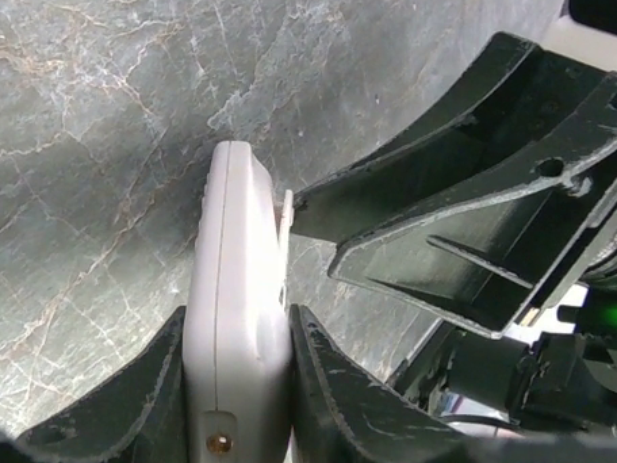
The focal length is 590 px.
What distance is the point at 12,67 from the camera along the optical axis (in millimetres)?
143

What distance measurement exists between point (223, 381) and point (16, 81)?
0.10 meters

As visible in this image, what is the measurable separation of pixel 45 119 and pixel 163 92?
0.04m

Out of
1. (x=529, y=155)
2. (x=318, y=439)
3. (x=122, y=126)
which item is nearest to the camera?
(x=318, y=439)

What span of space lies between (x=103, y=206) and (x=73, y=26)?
5.4 cm

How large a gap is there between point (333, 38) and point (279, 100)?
4.6cm

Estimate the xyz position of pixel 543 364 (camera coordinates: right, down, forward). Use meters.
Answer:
(0.183, 0.105, 0.477)

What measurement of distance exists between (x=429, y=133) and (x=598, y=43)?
0.08 m

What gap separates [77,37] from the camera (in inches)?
6.18

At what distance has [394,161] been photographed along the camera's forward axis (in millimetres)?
222

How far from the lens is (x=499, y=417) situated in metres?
0.52

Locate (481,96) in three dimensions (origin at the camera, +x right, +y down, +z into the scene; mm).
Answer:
(66, -52, 234)

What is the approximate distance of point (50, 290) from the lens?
6.64 inches

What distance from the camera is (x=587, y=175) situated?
21.2 cm

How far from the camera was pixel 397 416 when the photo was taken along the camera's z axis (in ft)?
0.26

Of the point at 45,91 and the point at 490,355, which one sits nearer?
the point at 45,91

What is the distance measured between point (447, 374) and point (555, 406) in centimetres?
9.1

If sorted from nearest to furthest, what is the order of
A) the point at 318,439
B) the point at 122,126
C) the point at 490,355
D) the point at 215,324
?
the point at 318,439
the point at 215,324
the point at 122,126
the point at 490,355

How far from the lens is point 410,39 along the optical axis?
332 millimetres

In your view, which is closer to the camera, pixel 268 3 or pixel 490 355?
pixel 268 3

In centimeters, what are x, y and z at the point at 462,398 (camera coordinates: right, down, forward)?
(14.0, 15.5, 55.3)

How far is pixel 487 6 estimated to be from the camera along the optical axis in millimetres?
420

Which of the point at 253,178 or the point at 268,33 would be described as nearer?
the point at 253,178
